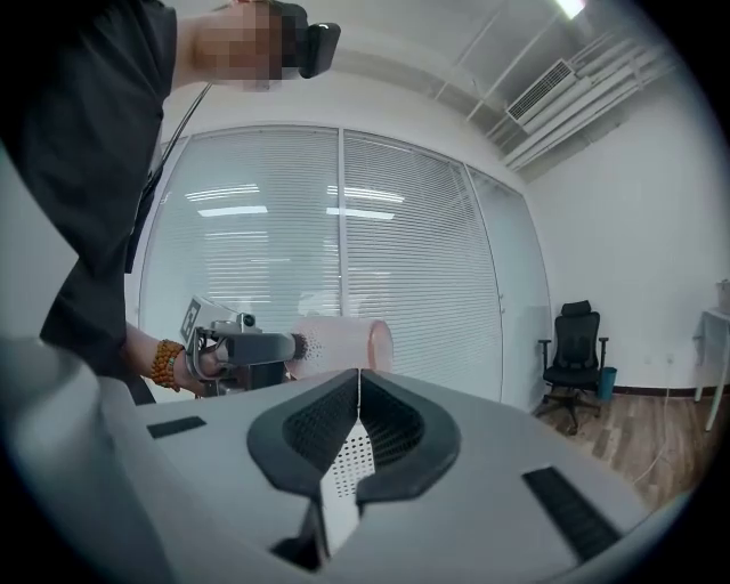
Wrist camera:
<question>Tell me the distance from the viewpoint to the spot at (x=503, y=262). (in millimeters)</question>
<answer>1119 mm</answer>
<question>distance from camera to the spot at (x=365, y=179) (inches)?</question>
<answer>35.6 in</answer>
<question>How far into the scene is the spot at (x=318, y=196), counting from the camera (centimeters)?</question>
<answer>81.5 cm</answer>
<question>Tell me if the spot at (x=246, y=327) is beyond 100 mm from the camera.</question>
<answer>yes</answer>
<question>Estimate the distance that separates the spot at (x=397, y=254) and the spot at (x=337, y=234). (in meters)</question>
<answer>0.324 m</answer>
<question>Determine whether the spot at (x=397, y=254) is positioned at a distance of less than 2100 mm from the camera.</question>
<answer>yes</answer>
